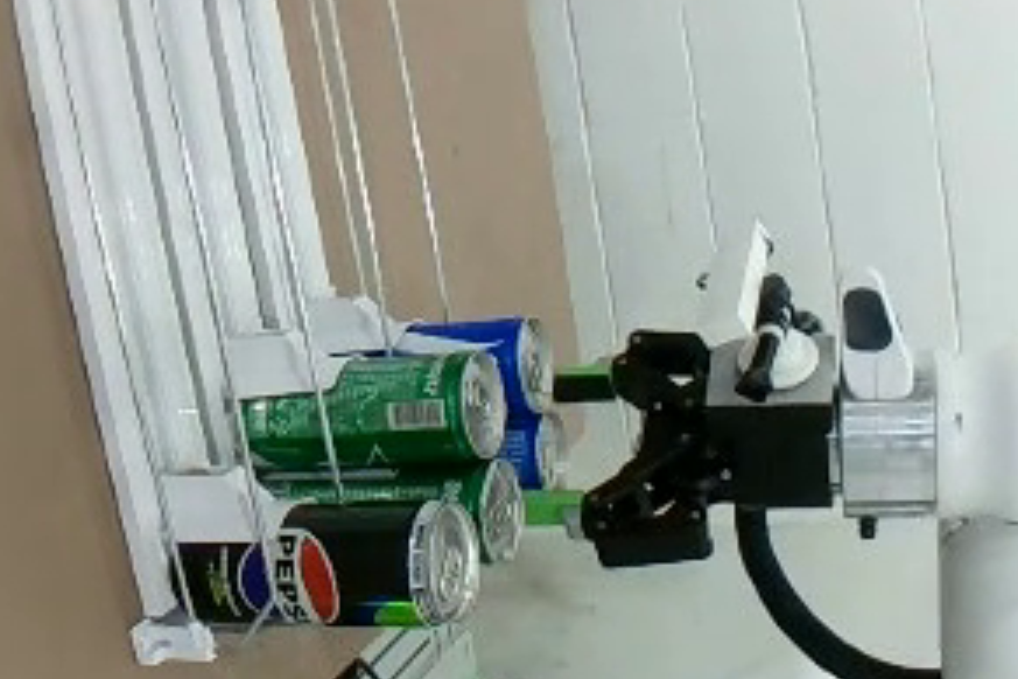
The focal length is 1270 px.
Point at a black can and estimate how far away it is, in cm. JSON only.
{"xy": [355, 565], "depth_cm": 53.1}
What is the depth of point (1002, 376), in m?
0.589
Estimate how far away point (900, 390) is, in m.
0.593
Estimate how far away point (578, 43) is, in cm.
200.2
